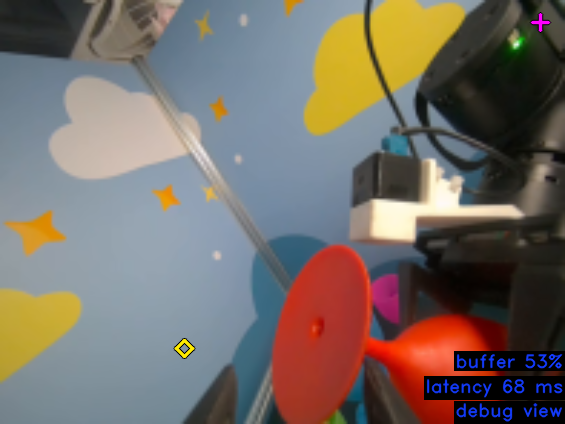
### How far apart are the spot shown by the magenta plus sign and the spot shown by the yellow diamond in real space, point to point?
Looks like 0.643 m.

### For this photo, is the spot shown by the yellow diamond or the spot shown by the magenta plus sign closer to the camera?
The spot shown by the magenta plus sign is closest.

